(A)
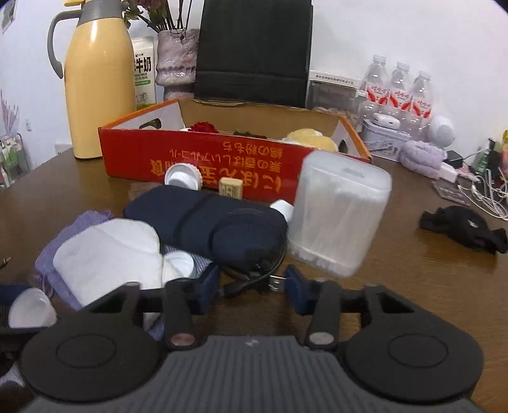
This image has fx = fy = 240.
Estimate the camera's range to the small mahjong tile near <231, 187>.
226 millimeters
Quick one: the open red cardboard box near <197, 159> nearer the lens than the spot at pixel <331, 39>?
Yes
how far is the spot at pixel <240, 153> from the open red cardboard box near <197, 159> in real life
48 millimeters
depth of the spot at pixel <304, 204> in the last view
165 millimeters
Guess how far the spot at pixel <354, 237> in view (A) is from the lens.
154 millimeters
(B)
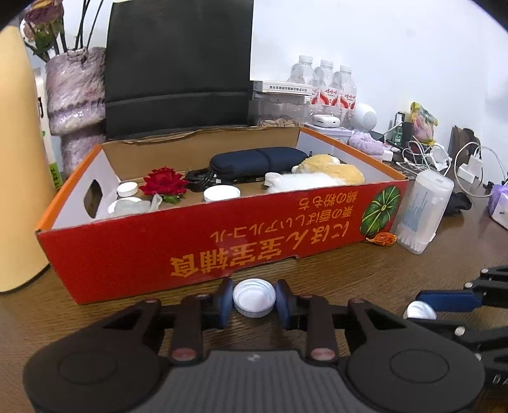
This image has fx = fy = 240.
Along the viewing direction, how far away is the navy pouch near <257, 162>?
309 millimeters
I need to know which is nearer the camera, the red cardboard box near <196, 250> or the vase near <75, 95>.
The red cardboard box
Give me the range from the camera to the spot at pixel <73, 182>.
166 millimeters
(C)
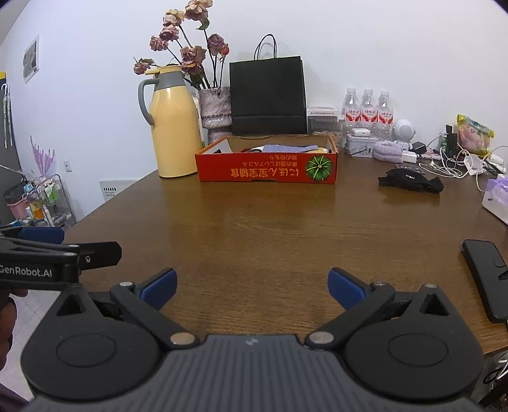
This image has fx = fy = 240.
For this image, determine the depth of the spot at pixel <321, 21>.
607 millimeters
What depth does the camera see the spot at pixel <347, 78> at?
692 millimeters
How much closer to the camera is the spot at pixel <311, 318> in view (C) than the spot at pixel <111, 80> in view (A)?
75 millimeters
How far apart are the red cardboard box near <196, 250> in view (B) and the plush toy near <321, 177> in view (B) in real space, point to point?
149 millimeters
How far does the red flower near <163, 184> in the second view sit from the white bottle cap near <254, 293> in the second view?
181 millimeters
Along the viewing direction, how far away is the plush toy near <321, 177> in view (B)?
232 millimeters
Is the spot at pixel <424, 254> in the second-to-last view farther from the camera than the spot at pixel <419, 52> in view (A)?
No
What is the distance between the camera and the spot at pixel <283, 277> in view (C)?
267 millimeters
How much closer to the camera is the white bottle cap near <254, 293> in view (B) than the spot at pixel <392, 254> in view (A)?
50 millimeters
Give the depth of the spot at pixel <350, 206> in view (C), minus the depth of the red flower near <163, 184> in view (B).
142 millimeters
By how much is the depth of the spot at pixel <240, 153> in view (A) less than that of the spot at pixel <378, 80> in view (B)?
303 millimeters
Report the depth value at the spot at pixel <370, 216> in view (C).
372 millimeters
